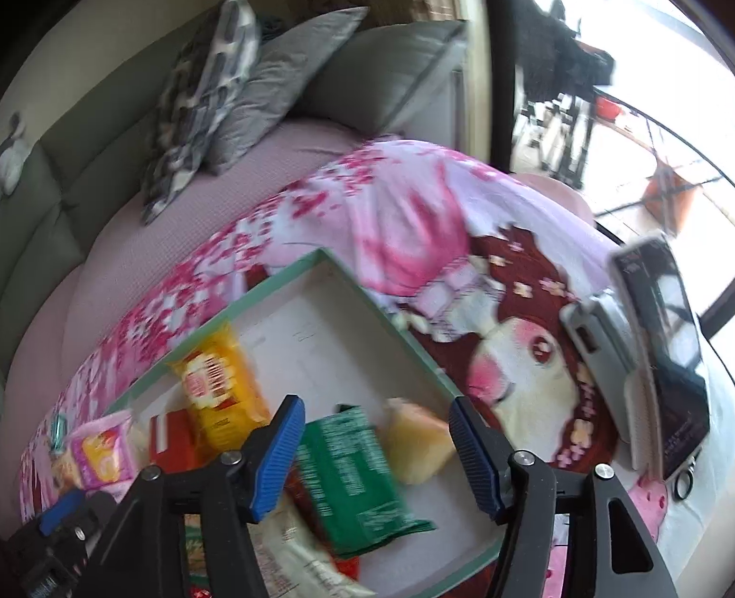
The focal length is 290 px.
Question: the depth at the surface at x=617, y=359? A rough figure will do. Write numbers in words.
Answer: one hundred forty-four millimetres

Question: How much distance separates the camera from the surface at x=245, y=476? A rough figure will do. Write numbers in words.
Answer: sixty-five millimetres

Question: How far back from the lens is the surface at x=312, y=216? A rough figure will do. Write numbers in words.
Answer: three hundred millimetres

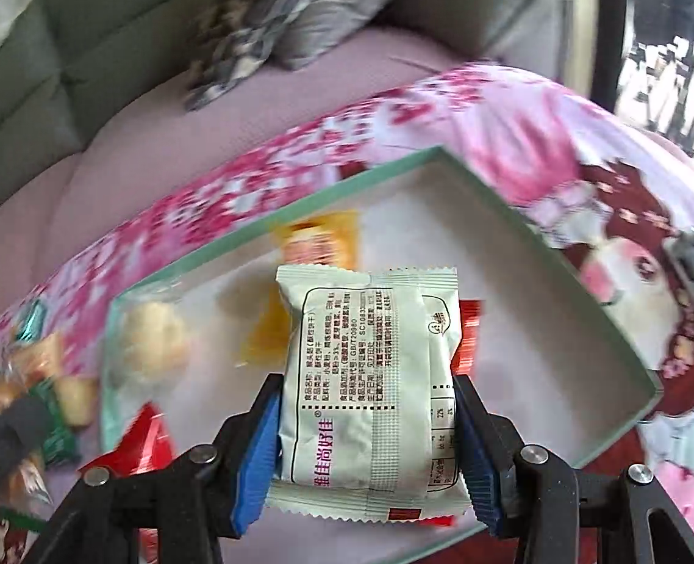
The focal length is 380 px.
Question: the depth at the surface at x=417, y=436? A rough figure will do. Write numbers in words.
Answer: ninety-six millimetres

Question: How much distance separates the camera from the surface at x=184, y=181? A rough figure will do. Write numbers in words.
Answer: four hundred eight millimetres

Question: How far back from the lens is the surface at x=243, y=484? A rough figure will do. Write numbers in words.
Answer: seventy-two millimetres

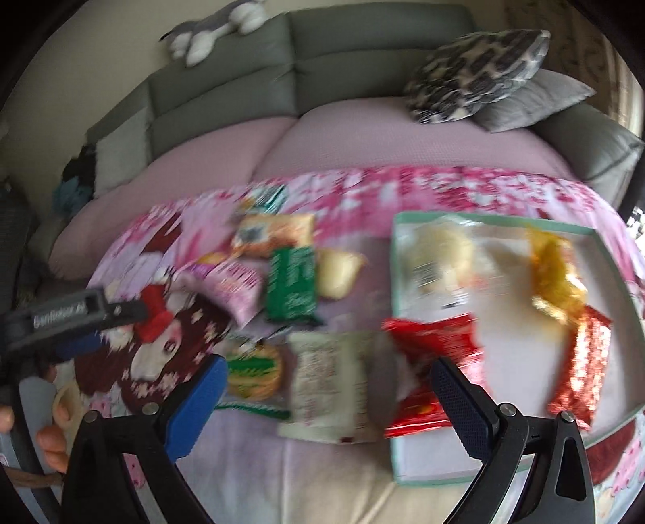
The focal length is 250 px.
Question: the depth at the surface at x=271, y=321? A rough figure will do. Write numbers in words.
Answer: two hundred twenty millimetres

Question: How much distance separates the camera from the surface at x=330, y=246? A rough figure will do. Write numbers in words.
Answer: two hundred sixty-four millimetres

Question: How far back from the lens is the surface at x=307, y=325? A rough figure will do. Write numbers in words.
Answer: two hundred twelve millimetres

